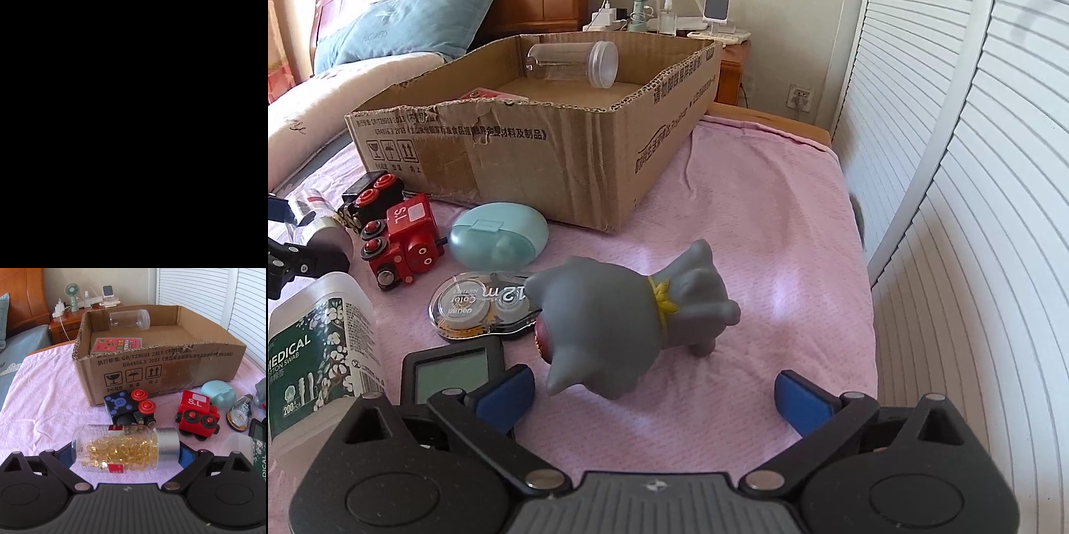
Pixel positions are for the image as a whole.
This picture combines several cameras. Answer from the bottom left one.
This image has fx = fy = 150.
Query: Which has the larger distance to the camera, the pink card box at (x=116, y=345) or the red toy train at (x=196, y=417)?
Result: the pink card box
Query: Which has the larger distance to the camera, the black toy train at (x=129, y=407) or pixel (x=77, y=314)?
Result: pixel (x=77, y=314)
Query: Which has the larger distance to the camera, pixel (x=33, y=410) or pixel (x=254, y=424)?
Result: pixel (x=33, y=410)
